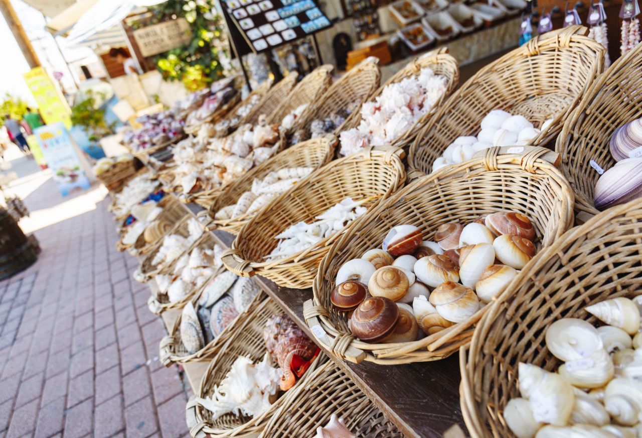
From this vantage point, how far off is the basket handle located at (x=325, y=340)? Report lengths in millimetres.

577

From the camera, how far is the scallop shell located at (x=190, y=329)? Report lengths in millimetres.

1173

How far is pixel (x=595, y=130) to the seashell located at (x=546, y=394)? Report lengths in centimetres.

47.2

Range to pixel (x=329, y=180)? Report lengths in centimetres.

103.8

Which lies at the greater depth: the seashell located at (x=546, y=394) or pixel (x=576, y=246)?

pixel (x=576, y=246)

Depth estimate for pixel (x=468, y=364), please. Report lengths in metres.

0.464

